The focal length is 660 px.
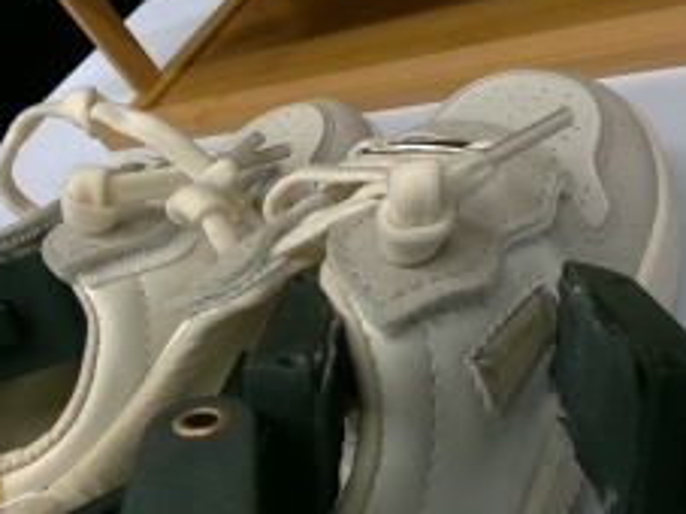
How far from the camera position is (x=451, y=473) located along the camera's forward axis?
8.2 centimetres

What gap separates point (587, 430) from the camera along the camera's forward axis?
0.08m

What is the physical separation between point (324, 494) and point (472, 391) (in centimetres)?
2.3

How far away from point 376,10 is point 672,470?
0.985 feet

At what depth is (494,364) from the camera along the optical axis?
85 millimetres

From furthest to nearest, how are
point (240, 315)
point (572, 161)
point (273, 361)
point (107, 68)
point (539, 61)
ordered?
point (107, 68) > point (539, 61) > point (572, 161) > point (240, 315) > point (273, 361)

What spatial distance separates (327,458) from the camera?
7.4 centimetres

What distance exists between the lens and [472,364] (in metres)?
0.09

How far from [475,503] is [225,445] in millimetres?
37

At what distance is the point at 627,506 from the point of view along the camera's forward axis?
7.0cm

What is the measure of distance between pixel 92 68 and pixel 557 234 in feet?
1.58

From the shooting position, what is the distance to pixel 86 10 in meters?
0.36

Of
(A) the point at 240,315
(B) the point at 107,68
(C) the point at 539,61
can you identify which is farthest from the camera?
(B) the point at 107,68

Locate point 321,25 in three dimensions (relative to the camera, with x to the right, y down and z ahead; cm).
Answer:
(-1.0, -12.1, 34.8)

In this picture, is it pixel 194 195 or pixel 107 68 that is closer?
pixel 194 195

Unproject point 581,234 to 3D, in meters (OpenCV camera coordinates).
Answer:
(0.042, -0.004, 0.112)

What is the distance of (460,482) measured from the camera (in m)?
0.08

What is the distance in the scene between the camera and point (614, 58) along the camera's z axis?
211 mm

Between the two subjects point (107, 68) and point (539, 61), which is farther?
point (107, 68)

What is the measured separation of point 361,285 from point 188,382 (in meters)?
0.04

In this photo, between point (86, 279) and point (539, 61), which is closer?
point (86, 279)

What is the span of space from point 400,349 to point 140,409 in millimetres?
45

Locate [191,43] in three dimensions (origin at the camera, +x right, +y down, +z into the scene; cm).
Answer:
(-9.1, -13.0, 41.4)
